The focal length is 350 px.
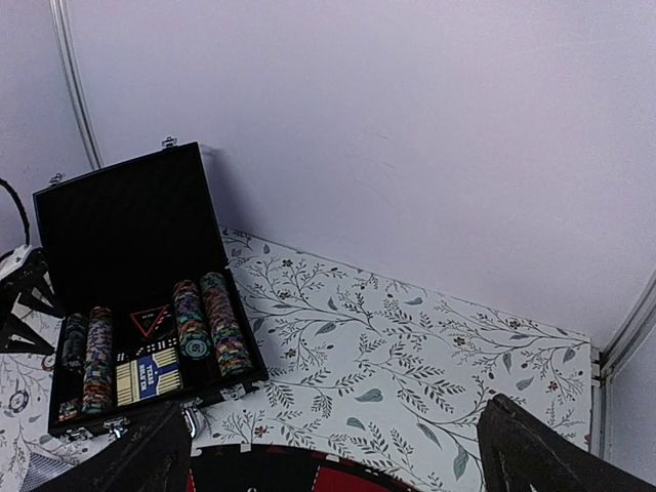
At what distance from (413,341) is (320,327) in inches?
4.95

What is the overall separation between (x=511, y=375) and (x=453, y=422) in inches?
4.08

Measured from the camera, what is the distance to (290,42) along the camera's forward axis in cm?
39.6

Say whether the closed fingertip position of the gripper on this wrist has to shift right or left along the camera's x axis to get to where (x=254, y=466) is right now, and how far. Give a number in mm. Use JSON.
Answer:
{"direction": "left", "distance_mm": 79}

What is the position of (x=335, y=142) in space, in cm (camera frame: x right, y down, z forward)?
(0.8, -13.3, 45.0)

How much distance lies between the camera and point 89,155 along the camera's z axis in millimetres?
778

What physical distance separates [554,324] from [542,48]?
0.367m

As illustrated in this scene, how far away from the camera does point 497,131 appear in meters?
0.339

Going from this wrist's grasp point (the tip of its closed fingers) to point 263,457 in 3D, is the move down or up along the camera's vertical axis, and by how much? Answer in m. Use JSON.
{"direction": "down", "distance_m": 0.171}

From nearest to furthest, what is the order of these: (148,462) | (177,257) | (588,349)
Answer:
1. (148,462)
2. (588,349)
3. (177,257)

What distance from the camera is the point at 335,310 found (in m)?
0.488

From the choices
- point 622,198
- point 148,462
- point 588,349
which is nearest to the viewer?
point 148,462

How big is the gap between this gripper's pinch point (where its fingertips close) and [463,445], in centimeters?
30.8

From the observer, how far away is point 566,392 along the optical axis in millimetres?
341

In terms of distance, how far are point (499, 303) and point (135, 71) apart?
76.2 cm

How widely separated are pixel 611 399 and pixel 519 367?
0.580ft

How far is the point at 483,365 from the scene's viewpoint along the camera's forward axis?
0.393 meters

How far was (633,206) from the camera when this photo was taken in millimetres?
290

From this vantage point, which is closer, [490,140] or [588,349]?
[490,140]

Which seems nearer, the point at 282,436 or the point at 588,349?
the point at 282,436

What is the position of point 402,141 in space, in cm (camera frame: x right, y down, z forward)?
(8.8, -12.3, 40.3)

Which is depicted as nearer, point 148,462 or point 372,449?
point 148,462

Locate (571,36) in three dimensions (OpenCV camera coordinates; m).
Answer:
(0.237, -0.203, 0.243)

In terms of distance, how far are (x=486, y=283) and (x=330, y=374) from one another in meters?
0.244

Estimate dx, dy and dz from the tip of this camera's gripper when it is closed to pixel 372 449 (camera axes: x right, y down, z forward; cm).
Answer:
(4.4, 16.2, 22.7)

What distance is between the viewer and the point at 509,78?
0.989 ft

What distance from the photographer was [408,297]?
0.497 m
